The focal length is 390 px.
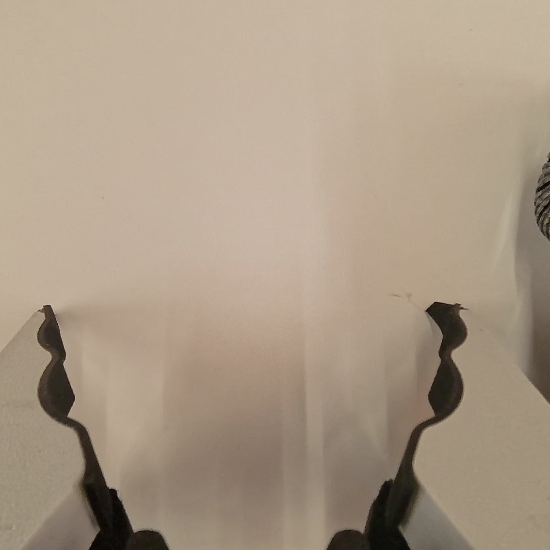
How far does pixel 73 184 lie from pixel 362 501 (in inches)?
6.21

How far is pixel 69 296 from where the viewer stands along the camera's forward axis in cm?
14.1

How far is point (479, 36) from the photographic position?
182 millimetres

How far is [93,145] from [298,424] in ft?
0.438

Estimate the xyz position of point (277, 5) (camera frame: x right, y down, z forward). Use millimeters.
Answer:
(0, -110, 184)

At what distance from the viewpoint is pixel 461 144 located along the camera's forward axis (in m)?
0.166

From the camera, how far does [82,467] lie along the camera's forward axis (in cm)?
6.4

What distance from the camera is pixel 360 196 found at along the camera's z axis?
15.8 centimetres

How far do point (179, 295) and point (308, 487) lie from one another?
0.267 feet

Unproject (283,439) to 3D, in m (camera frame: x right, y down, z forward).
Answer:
(0.003, 0.057, 0.128)

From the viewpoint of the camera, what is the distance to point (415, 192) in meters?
0.159

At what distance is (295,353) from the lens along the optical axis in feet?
0.452

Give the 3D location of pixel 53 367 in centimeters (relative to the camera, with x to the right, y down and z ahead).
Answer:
(-5.4, 2.3, 8.9)

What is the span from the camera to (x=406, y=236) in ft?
0.504

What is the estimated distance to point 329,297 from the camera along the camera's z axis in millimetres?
145
